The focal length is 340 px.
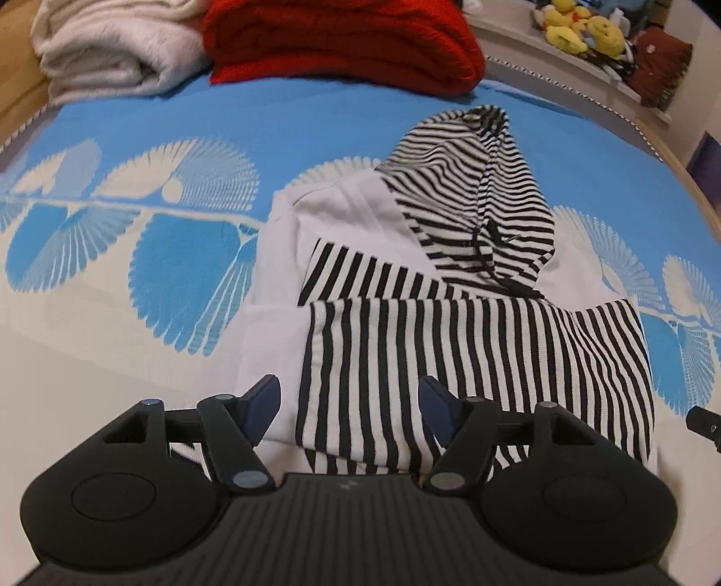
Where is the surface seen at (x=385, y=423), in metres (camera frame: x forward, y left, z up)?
(0.230, -0.023, -0.088)

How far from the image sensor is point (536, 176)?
45.6 centimetres

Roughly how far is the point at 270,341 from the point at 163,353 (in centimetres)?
10.2

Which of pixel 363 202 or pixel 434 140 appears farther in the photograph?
pixel 434 140

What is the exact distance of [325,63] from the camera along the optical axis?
0.538 metres

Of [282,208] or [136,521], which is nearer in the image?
[136,521]

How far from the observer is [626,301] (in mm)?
307

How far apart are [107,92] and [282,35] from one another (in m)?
0.456

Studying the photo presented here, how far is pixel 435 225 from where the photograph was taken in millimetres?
326

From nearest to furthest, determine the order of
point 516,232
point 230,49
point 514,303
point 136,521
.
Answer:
point 136,521 < point 514,303 < point 516,232 < point 230,49

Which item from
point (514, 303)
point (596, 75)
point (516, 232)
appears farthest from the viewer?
point (596, 75)

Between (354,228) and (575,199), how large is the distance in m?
0.384

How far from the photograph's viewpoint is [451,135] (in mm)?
423

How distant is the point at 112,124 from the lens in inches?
18.44

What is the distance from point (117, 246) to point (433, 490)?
0.398 m

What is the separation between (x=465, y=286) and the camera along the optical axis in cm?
31.4

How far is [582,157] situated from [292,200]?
0.605 metres

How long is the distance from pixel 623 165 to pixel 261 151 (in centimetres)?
79.9

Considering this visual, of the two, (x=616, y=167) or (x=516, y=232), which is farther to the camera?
(x=616, y=167)

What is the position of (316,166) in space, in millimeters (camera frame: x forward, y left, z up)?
(408, 48, 173)

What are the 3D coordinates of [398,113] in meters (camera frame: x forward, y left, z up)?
(0.514, -0.076, 0.323)

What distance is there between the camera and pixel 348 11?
42.3 cm

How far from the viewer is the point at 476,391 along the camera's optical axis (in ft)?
0.818
